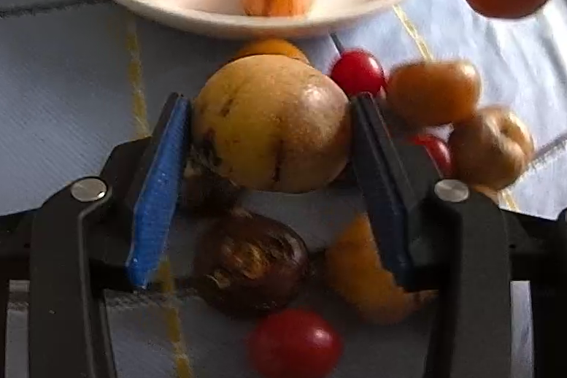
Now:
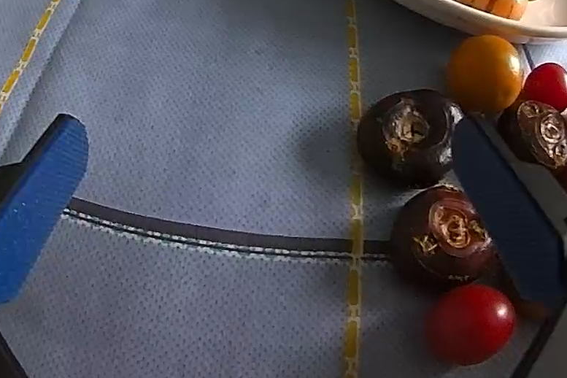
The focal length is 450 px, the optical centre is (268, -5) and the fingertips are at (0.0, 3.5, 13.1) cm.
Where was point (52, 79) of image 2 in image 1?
out of view
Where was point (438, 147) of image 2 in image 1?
[220, 175]
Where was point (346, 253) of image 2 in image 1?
[158, 294]
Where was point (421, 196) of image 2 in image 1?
[215, 228]
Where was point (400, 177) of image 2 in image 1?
[193, 211]
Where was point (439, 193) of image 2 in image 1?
[230, 223]
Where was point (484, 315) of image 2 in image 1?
[304, 339]
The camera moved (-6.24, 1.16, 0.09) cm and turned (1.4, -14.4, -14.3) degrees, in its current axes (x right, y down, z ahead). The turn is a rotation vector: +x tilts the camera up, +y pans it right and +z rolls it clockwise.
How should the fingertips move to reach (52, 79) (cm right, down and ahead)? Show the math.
Same point in image 1: out of view, so can't triangulate
Depth by eye ~ 18.9 cm
Right of the camera ~ -10.0 cm
Down from the camera ~ 3.9 cm
Offset = (right, down, depth) - fingertips = (-10.0, 3.9, 18.9) - (0.0, 3.5, 13.1) = (-10.0, 0.4, 5.8) cm
If I closed now, would that point be between the fingertips? no
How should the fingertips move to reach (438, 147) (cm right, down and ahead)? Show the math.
Same point in image 1: (220, 175)
Lens distortion: too large to triangulate
Depth by eye ~ 16.3 cm
Right of the camera ~ 6.8 cm
Down from the camera ~ 6.0 cm
Offset = (right, down, depth) - fingertips = (6.8, 6.0, 16.3) - (0.0, 3.5, 13.1) = (6.8, 2.5, 3.2) cm
If I closed now, would that point be between the fingertips? no
